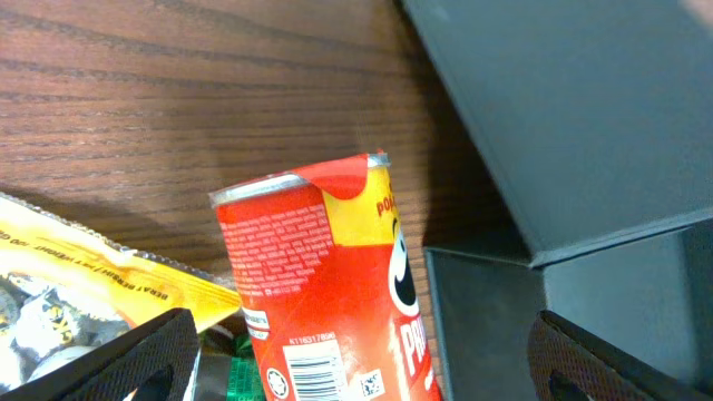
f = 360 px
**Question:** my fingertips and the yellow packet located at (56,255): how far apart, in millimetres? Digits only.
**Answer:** 113

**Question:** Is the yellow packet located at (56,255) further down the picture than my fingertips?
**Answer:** no

